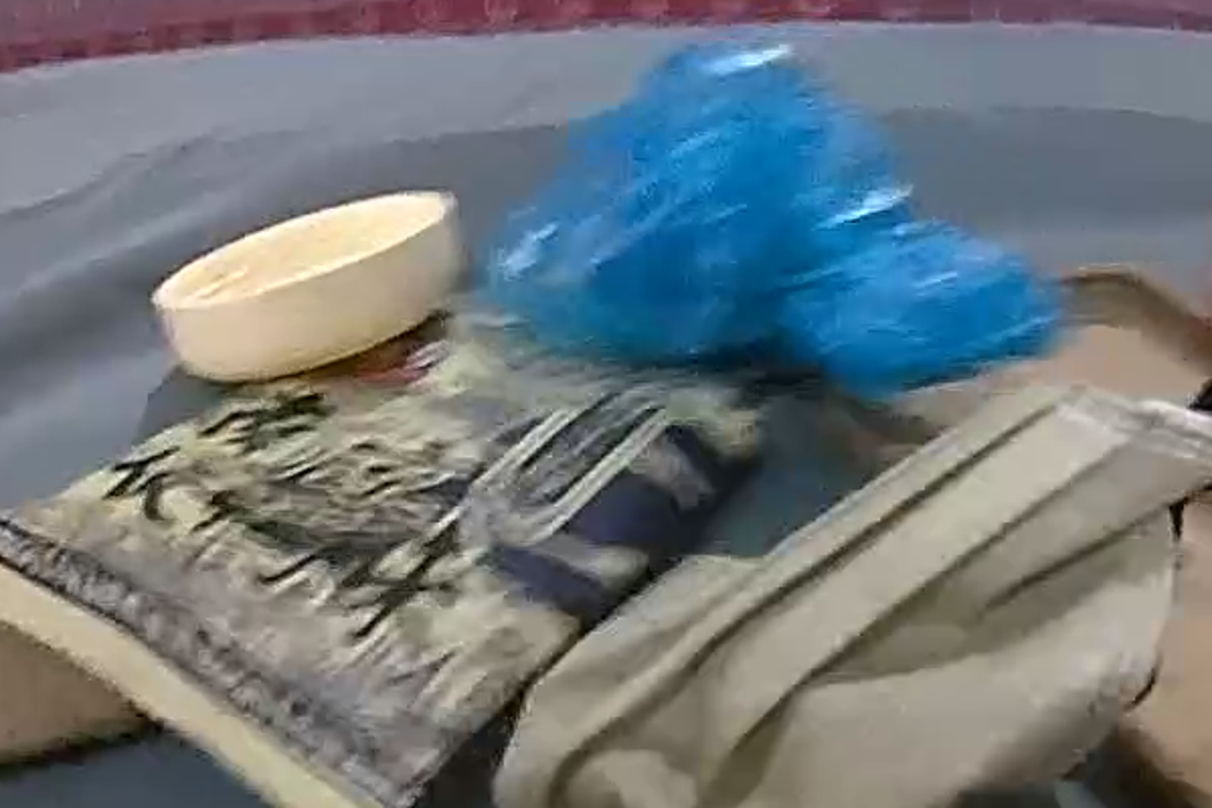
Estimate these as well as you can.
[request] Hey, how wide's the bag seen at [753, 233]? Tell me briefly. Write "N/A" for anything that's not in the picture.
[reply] 5.1 cm wide.
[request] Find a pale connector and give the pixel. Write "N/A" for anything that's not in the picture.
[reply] N/A
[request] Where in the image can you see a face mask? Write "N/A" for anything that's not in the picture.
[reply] [854, 679]
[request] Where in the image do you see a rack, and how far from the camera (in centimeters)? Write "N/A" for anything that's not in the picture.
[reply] N/A
